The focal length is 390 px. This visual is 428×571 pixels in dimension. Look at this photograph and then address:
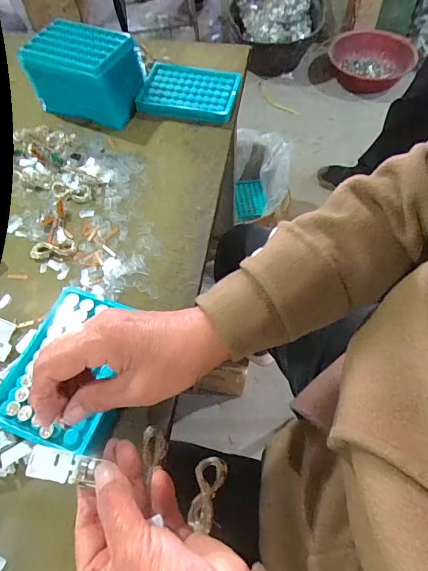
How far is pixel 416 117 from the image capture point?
1160 mm

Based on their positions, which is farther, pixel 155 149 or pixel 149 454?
pixel 155 149

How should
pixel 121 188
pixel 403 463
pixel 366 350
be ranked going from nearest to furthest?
pixel 403 463 < pixel 366 350 < pixel 121 188

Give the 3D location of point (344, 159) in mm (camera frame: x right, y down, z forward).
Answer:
(520, -500, 1529)

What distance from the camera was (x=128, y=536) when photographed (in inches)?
8.62

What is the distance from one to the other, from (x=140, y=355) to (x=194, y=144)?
1.135 feet

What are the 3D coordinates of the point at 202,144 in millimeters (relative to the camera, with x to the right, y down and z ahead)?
(-15, -185, 505)

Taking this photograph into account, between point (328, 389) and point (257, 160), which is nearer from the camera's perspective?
point (328, 389)

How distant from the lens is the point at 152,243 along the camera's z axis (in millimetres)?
431

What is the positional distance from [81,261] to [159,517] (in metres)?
0.270

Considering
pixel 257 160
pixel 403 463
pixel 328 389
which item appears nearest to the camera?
pixel 403 463

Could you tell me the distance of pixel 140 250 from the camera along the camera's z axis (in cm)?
42.7

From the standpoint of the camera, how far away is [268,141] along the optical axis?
1091 mm

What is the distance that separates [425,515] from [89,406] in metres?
0.201

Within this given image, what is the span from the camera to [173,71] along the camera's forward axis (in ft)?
1.820

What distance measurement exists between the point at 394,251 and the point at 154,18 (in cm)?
205.9

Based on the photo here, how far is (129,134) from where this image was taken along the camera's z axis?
522 millimetres

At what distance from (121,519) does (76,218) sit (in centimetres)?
32.9

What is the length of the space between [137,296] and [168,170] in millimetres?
179

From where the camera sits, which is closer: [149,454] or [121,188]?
[149,454]

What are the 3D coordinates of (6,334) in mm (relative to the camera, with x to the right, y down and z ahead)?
(-202, 47, 377)

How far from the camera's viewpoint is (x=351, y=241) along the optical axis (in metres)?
0.289

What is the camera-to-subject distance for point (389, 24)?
184.9cm
